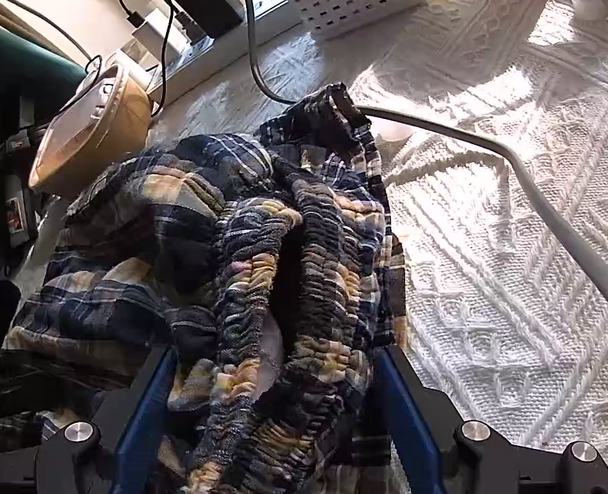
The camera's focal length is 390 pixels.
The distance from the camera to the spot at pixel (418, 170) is 0.163m.
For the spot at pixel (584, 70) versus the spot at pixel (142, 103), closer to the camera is the spot at pixel (584, 70).
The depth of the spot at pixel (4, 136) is 0.408m.
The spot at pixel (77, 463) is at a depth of 0.058m.
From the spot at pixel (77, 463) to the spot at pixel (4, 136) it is 0.545m.
